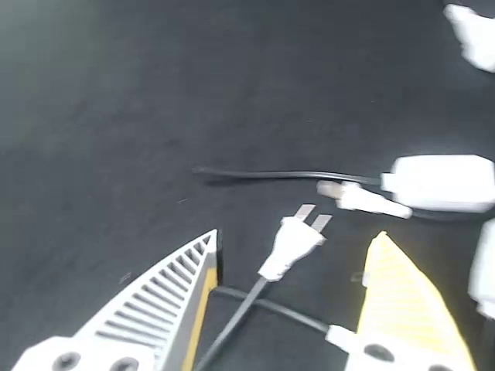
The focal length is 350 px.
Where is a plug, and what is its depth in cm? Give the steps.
Pixel: (296, 239)
Opposite edges: (260, 267), (322, 214)
Apparent span = sqrt((322 - 260)^2 + (267 - 214)^2) = 82 px
Physical span ≈ 5.2 cm
Distance from the camera = focal length * physical span / apparent span = 350 * 5.2 / 82 = 22.2 cm
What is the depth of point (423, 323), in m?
0.08
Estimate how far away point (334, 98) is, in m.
0.26
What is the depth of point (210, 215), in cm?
23.7
